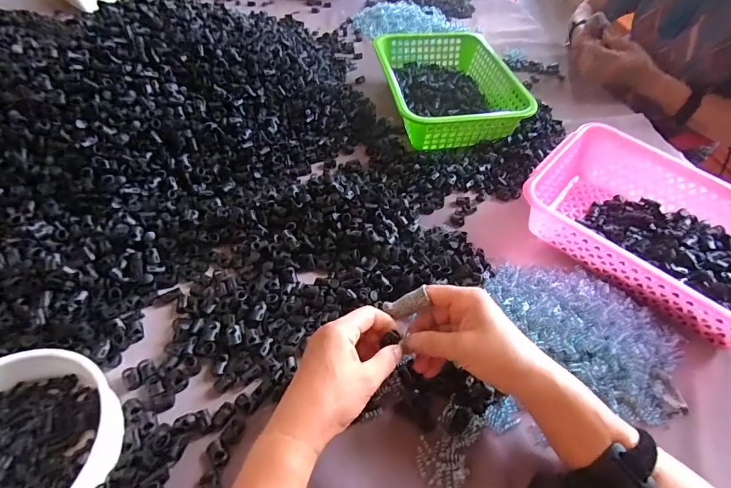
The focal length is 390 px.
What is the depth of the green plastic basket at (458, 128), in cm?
71.5
